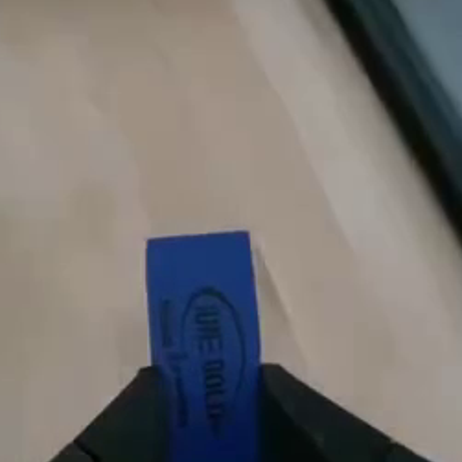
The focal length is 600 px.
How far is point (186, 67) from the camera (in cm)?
32.5
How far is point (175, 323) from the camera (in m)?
0.10
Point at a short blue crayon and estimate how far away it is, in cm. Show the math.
Location: (199, 352)
Edges: (163, 376), (259, 370)
Size in the image = √((259 - 163)² + (376 - 370)²) = 96 px
Real size ≈ 1.6 cm
Distance from the camera = focal length × real size / size in the image = 600 × 1.6 / 96 = 10.0 cm
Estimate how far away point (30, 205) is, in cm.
26.5
